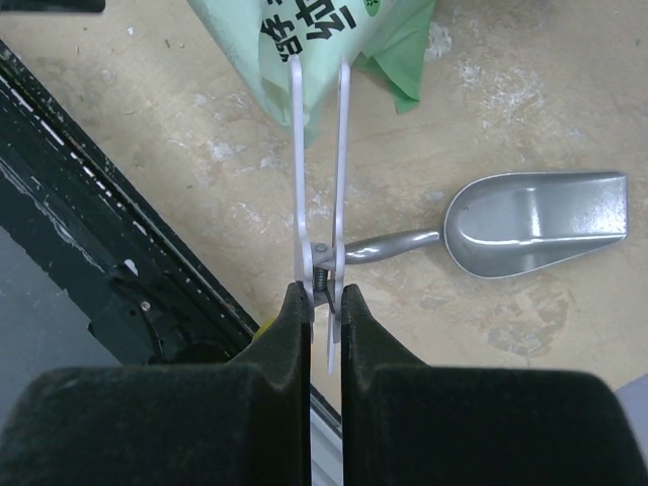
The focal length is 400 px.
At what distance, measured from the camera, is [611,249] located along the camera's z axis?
0.334m

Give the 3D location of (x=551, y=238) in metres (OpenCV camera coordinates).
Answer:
(0.181, -0.008, 0.324)

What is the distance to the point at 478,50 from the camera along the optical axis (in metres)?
0.311

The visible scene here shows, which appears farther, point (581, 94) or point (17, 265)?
point (17, 265)

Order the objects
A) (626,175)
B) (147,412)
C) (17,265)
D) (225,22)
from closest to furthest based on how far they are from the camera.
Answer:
1. (147,412)
2. (225,22)
3. (626,175)
4. (17,265)

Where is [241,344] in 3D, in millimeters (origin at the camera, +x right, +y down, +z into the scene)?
(-89, 96, 395)

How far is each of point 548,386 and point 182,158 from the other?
0.373m

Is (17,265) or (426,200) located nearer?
(426,200)

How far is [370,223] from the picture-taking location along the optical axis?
13.93 inches

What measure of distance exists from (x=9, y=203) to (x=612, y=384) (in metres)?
0.597

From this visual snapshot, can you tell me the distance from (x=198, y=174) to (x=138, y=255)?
4.03 inches

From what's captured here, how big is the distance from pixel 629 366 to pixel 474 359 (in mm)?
137

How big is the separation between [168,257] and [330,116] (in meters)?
0.203

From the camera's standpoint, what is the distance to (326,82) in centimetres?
19.5

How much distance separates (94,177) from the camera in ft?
1.222

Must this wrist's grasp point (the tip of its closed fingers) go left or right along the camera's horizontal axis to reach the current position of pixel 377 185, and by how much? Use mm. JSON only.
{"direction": "right", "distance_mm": 41}

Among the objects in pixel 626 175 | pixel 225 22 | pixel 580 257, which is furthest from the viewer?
pixel 580 257

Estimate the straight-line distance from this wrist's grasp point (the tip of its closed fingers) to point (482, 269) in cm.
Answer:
20.8

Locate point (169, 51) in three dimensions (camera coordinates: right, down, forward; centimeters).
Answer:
(-13.9, -17.0, 33.9)

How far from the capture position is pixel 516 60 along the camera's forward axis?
0.309 m

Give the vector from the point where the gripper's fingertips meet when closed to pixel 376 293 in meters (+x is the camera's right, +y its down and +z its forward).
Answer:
(0.043, 0.026, 0.219)

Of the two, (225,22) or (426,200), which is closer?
(225,22)

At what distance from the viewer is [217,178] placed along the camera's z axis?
0.361 metres

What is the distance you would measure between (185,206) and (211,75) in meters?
0.118

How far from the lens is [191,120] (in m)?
0.351

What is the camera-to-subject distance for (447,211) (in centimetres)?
30.3

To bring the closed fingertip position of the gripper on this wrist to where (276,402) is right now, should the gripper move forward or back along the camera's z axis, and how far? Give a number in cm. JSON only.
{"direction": "back", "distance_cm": 10.4}
